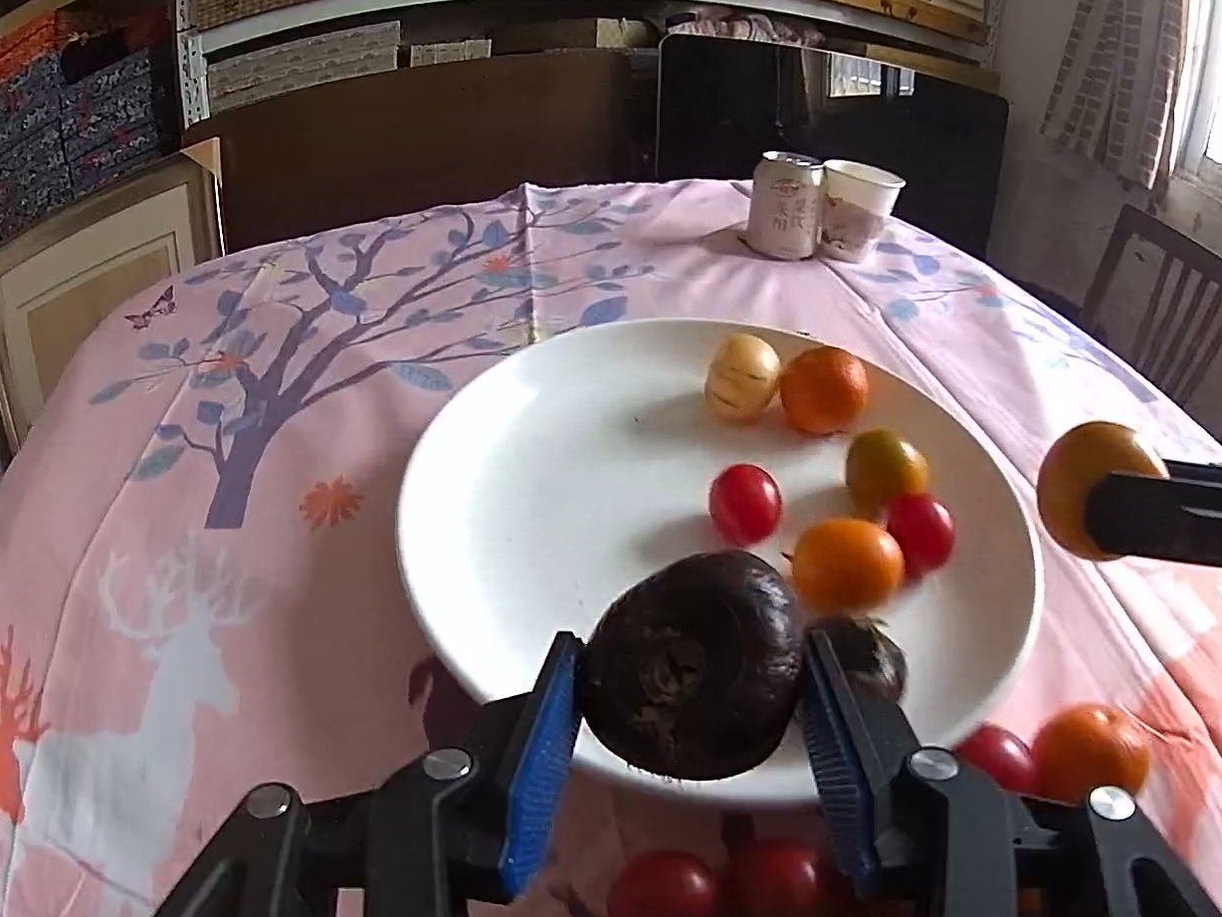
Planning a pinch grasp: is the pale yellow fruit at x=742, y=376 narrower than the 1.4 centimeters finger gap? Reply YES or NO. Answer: NO.
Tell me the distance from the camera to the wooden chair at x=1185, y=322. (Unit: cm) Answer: It's 68.5 centimeters away.
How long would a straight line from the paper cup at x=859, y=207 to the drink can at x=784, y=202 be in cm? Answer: approx 7.0 centimeters
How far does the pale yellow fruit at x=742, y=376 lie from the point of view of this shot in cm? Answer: Around 28.6 centimeters.
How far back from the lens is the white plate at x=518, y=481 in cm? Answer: The depth is 25.6 centimeters.
